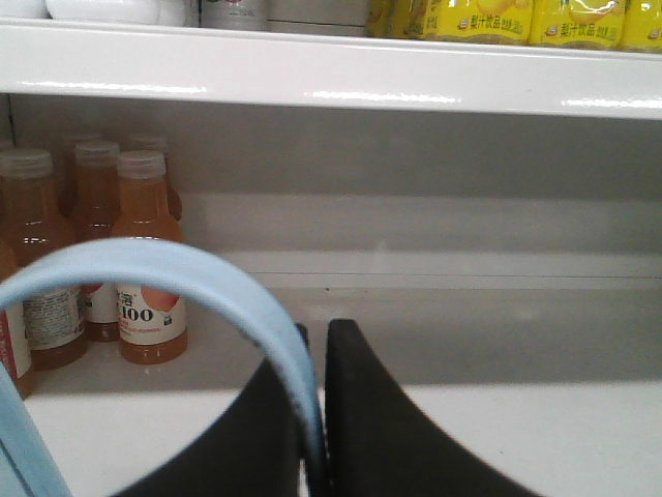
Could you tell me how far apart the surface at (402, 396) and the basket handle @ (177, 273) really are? About 4.6cm.
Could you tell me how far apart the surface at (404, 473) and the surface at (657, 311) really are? About 73.3cm.
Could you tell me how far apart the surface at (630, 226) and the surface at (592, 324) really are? About 15.4cm.
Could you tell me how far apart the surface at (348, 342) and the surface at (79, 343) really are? About 45.5cm.
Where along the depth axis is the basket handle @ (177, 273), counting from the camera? About 9.7cm.
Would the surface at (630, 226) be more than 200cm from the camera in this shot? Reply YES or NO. NO.
